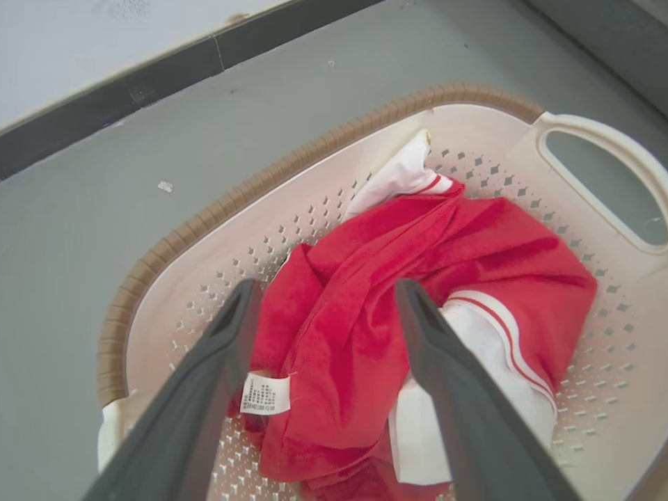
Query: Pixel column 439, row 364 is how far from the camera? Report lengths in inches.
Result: The camera is separated from pixel column 439, row 364 by 2.8 in.
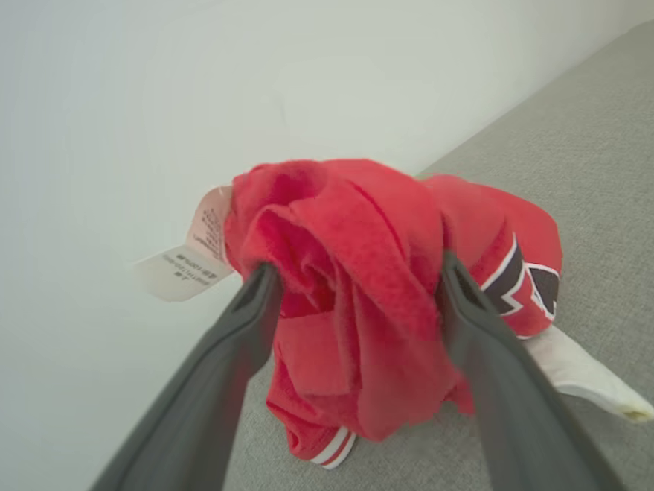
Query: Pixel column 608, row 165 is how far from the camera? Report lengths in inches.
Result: The camera is separated from pixel column 608, row 165 by 11.9 in.
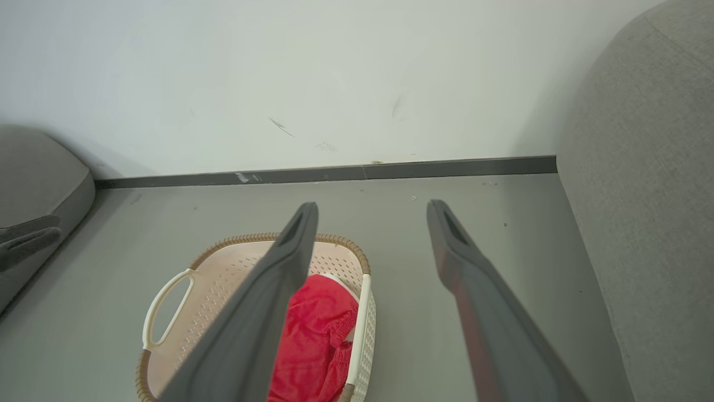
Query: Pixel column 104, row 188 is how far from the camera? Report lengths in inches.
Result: The camera is separated from pixel column 104, row 188 by 38.1 in.
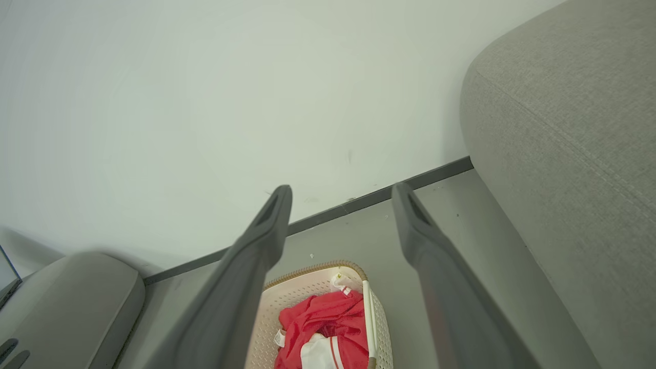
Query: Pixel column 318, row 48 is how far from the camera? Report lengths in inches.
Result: The camera is separated from pixel column 318, row 48 by 18.7 in.
